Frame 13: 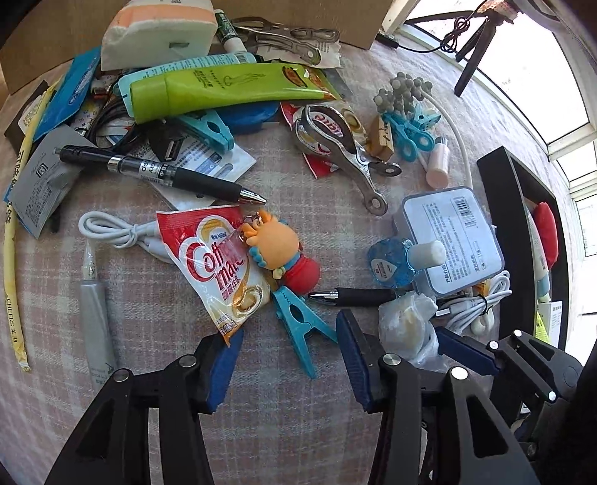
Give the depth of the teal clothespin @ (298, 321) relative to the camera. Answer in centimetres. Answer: 11.6 centimetres
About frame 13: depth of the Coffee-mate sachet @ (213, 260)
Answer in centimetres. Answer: 9.7 centimetres
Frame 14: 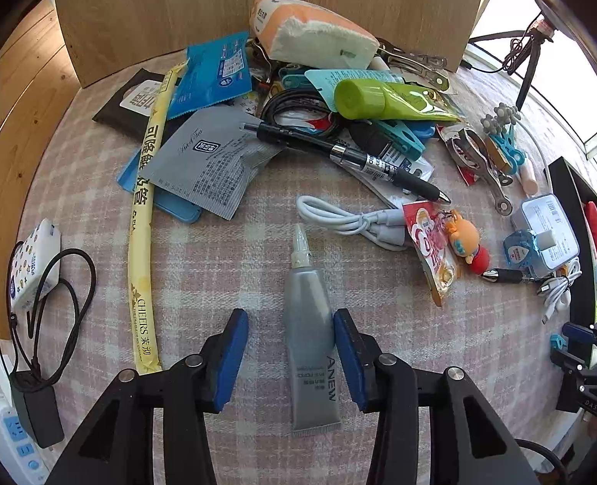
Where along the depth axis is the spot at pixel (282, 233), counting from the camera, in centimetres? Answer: 13.4 centimetres
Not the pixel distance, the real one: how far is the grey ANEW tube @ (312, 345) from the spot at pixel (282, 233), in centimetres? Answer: 6.3 centimetres
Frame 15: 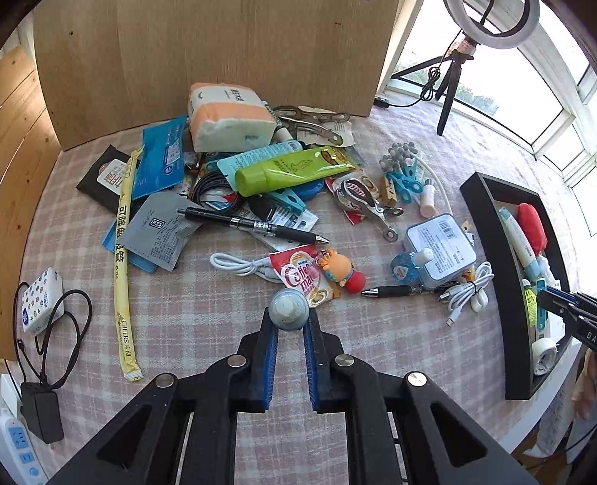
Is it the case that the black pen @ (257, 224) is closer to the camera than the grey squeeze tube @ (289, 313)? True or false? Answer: false
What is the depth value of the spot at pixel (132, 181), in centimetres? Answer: 20.4 centimetres
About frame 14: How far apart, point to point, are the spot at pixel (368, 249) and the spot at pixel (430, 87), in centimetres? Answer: 18.2 centimetres
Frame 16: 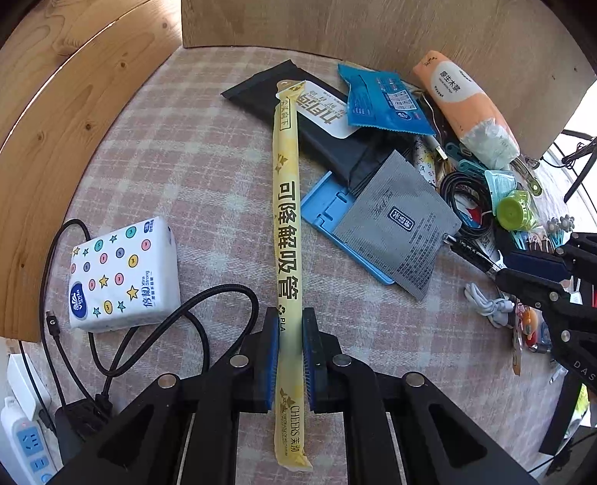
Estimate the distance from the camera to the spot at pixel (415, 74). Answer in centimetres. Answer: 17.4 centimetres
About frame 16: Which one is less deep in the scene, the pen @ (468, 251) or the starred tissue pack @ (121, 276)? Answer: the starred tissue pack
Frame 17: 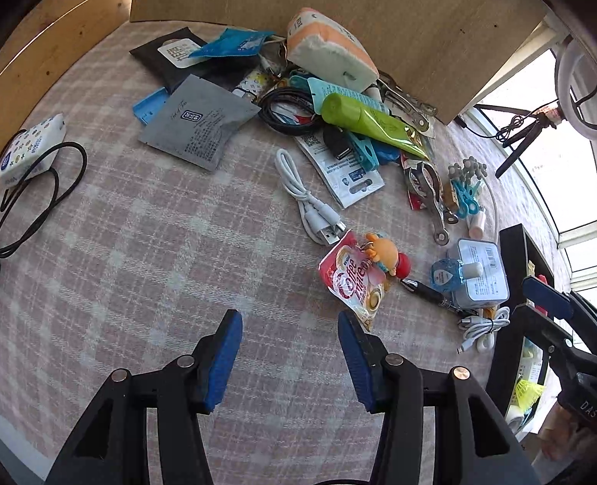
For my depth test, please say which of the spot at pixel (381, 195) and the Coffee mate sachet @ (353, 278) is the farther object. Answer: the spot at pixel (381, 195)
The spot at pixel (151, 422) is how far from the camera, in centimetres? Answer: 9.9 centimetres
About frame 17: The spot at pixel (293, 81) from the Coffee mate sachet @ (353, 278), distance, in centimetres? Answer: 17.7 centimetres
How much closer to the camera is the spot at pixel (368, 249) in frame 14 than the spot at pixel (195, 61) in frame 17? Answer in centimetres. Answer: 2.6 centimetres
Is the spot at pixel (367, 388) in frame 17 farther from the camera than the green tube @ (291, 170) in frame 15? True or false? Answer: false
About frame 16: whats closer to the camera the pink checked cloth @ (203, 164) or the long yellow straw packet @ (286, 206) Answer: the long yellow straw packet
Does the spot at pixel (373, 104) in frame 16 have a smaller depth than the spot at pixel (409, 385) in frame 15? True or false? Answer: false
